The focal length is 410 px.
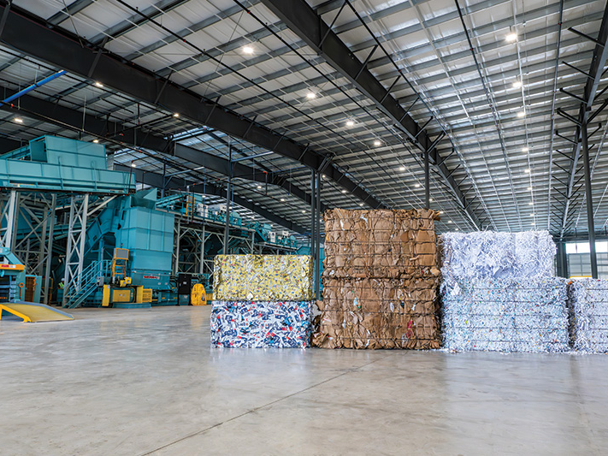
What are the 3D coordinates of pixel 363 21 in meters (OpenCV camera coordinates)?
(1.68, -5.81, 11.40)

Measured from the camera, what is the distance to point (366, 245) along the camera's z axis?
7.84m

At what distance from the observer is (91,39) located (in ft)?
42.5

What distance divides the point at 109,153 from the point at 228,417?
73.9 feet

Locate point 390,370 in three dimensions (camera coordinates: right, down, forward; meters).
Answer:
(1.17, 1.92, 5.41)

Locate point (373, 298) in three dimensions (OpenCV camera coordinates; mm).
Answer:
(1327, 1333, 7663)

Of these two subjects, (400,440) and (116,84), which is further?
(116,84)

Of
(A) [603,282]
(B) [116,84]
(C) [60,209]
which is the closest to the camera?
(A) [603,282]

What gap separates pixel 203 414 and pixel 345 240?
4.88 meters

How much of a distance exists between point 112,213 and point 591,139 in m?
25.4

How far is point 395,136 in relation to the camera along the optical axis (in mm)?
19158

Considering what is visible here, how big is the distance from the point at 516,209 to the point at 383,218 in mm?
25589

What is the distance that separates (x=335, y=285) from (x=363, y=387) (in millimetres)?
3432

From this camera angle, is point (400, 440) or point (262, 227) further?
point (262, 227)

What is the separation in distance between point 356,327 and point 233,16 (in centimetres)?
930

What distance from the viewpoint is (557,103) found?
15.1 m

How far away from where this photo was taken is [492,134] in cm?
1802

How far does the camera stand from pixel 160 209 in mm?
24468

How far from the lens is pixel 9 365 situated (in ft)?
19.0

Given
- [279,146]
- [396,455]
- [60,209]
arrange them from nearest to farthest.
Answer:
[396,455]
[279,146]
[60,209]

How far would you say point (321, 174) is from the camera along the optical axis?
22.6m

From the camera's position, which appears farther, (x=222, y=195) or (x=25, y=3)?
(x=222, y=195)

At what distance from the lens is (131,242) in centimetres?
2310
